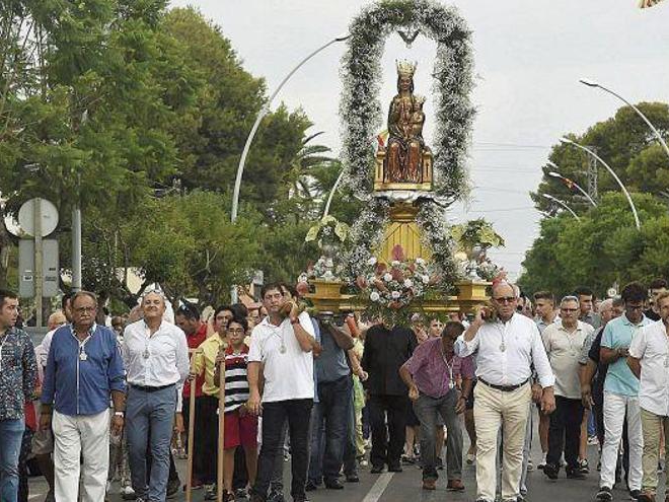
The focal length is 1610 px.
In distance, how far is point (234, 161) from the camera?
70.9 meters

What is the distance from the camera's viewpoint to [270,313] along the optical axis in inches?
564

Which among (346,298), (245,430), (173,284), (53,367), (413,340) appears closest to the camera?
(53,367)

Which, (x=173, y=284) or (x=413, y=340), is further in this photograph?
(x=173, y=284)

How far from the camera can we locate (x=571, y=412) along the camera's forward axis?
16818 mm

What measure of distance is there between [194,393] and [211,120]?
185 feet

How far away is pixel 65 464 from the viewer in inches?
498

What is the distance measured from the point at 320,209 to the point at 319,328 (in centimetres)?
5864

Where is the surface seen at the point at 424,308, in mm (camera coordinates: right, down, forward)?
(1298, 836, 23262)

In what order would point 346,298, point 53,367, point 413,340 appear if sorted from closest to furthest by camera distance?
point 53,367 → point 413,340 → point 346,298

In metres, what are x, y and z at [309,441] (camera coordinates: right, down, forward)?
(-0.23, 1.76, 14.87)

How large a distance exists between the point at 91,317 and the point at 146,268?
99.5ft

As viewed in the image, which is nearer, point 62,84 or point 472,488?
point 472,488

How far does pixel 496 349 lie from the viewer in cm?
1392

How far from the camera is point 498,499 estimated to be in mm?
14944

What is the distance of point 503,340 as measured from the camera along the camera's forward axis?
45.7ft

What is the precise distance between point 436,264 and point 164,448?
1396 cm

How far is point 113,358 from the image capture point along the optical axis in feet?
42.4

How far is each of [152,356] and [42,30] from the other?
54.6ft

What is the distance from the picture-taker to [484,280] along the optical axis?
26.8 meters

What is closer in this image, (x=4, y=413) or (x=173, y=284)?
(x=4, y=413)

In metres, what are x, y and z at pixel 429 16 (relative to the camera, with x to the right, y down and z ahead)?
(1.71, -4.23, 29.02)

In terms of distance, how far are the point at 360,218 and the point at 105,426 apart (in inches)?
653
